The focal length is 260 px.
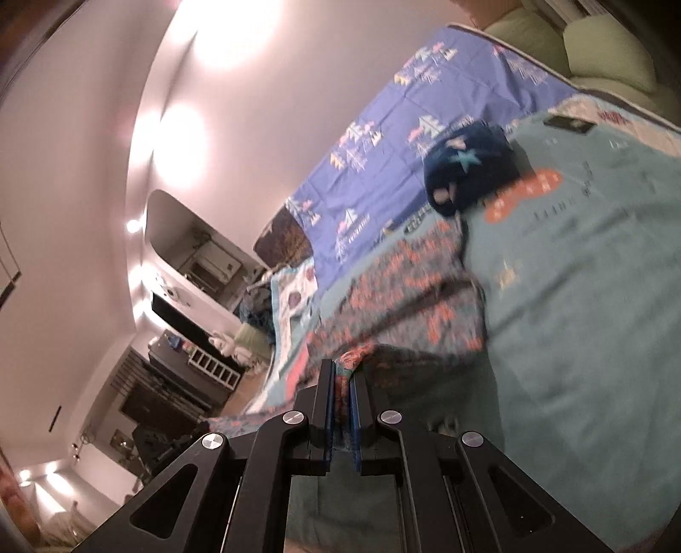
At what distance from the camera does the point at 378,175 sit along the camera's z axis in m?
1.100

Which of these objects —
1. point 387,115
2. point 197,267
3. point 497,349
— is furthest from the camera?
point 197,267

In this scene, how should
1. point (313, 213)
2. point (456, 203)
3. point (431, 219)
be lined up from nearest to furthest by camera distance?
point (456, 203)
point (431, 219)
point (313, 213)

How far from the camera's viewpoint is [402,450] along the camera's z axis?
64 mm

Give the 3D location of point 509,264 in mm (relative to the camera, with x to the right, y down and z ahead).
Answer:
(202, -42, 268)

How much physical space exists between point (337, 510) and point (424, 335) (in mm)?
244

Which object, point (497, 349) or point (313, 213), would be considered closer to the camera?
point (497, 349)

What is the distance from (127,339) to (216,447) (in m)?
5.260

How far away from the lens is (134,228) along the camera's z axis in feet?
7.232

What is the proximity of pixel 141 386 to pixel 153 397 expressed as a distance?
0.303 meters

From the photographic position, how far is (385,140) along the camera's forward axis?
41.87 inches

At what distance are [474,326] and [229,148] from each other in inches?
75.67

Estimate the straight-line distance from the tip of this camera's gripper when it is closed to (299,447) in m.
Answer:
0.062

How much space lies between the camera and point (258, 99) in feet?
4.053

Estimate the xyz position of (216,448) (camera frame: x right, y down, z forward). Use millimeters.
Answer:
(-36, 43, 60)

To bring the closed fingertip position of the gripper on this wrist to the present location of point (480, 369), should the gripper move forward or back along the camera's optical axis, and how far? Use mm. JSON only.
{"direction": "forward", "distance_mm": 92}

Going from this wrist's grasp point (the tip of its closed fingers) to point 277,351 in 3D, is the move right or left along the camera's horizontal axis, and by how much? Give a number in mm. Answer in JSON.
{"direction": "left", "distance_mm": 345}

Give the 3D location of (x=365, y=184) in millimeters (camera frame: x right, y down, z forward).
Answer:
(115, -558, 1182)

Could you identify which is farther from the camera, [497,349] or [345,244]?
[345,244]

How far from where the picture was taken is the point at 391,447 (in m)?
0.070

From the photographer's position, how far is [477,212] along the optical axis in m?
0.393

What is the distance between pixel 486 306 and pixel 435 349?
77 mm

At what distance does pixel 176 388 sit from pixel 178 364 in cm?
58.0

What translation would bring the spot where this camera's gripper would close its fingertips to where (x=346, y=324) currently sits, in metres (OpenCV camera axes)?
(0.008, 0.017, 0.428)

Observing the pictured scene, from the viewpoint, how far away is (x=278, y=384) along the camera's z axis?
1.061m

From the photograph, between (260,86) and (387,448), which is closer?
(387,448)

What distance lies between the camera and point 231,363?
4022mm
